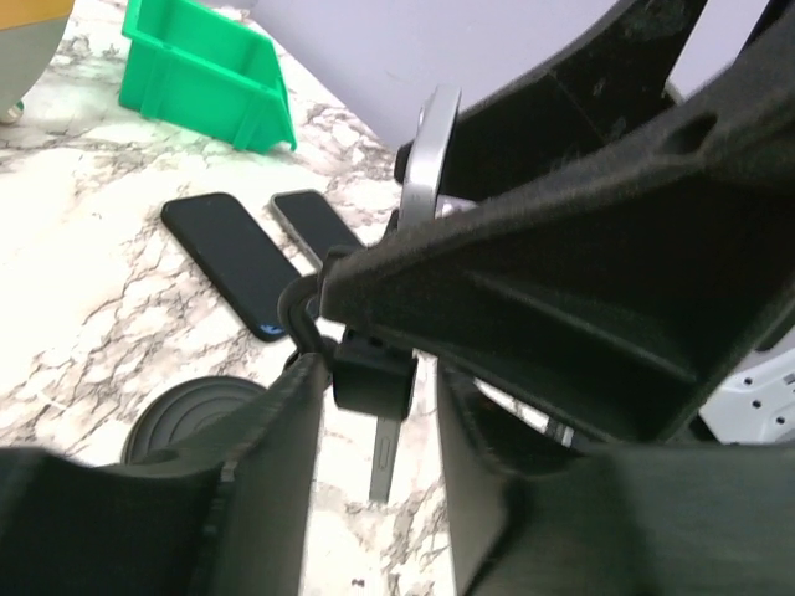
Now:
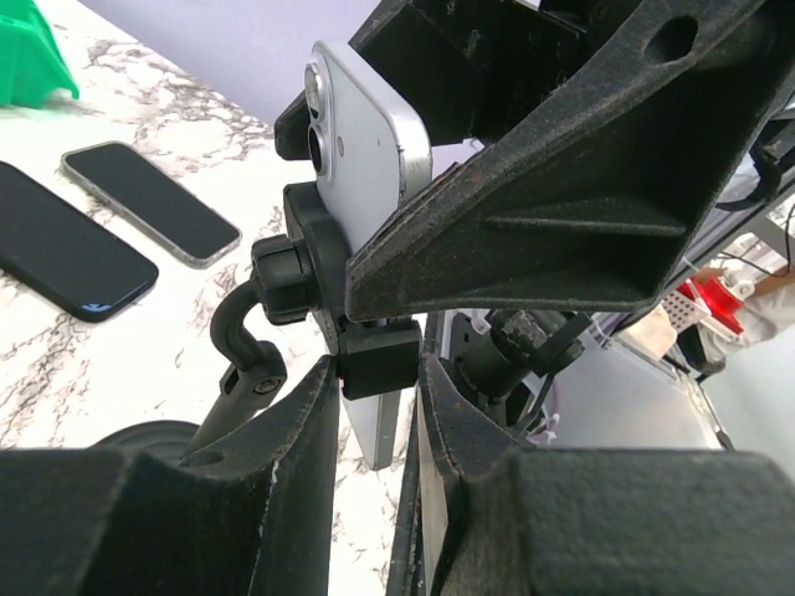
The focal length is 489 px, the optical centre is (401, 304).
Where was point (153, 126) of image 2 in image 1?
[343, 179]
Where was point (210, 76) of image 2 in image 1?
[395, 142]
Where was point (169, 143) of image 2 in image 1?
[353, 196]
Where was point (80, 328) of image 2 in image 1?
[254, 344]
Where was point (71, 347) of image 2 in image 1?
[244, 358]
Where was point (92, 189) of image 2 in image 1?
[287, 227]
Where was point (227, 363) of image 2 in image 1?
hidden
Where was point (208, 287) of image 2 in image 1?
hidden
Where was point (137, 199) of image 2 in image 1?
[319, 241]
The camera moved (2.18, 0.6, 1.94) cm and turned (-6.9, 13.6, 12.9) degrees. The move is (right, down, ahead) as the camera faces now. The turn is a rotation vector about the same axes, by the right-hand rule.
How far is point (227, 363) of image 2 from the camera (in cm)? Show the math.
Match in image 1: hidden, so can't triangulate
Depth by eye ≈ 37.6 cm
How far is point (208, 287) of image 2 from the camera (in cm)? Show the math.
Match in image 1: hidden, so can't triangulate
Depth by eye ≈ 41.6 cm
